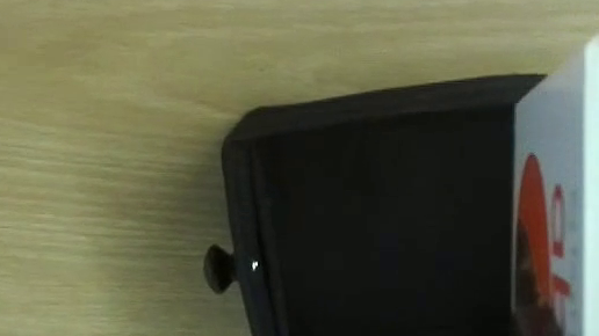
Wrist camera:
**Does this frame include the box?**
Yes.

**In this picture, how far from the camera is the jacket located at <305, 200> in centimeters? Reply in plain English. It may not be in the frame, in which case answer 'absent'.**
absent

